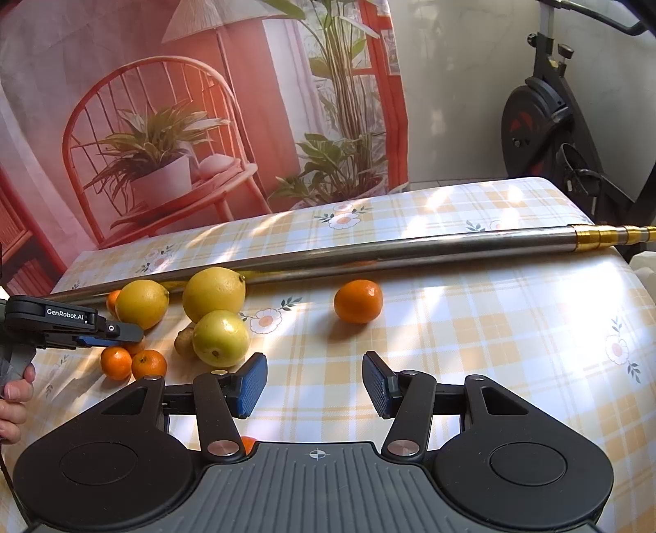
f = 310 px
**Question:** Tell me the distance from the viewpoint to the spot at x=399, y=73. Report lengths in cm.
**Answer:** around 70.0 cm

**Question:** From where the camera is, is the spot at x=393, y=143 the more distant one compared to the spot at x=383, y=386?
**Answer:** yes

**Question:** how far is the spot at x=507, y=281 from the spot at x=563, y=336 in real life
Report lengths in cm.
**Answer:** around 7.6 cm

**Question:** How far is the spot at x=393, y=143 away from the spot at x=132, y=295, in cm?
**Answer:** around 82.8 cm

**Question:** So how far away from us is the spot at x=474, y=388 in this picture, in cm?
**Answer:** around 7.9 cm

